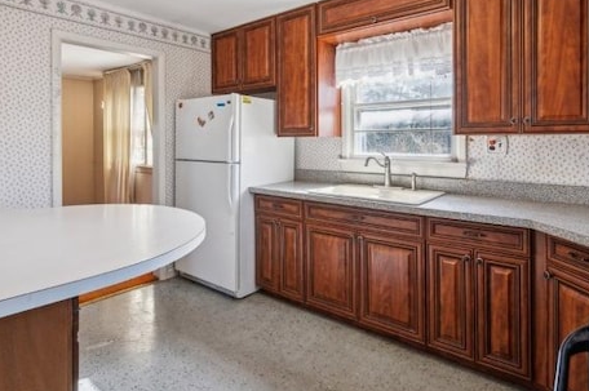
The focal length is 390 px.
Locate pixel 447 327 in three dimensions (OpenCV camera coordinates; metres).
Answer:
(0.87, 0.74, 2.19)

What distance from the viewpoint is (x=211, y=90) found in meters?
3.89

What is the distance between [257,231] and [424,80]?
5.76ft

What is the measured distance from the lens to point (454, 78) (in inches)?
91.4

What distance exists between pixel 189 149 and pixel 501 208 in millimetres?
2500

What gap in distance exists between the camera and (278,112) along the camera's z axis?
3297 mm

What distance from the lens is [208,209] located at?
10.8 ft

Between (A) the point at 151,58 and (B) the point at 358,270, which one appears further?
(A) the point at 151,58

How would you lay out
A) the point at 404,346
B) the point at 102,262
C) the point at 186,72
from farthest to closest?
the point at 186,72, the point at 404,346, the point at 102,262

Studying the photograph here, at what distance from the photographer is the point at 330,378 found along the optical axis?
2110 millimetres

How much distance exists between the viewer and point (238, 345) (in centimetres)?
247

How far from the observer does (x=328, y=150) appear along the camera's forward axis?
3366 mm

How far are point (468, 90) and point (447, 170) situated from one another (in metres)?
0.63

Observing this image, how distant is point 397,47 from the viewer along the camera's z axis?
2.71 m

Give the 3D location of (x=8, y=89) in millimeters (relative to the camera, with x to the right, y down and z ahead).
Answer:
(-1929, -719, 2663)

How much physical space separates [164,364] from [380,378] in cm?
120

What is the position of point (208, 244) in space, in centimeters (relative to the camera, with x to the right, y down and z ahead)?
(-72, 41, 334)

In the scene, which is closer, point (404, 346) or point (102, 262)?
point (102, 262)

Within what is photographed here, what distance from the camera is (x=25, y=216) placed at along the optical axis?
66.2 inches

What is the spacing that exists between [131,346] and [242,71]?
2371 millimetres

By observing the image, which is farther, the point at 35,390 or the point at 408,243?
the point at 408,243

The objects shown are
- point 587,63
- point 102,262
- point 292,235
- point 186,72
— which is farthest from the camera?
point 186,72

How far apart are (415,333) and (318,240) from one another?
878 millimetres
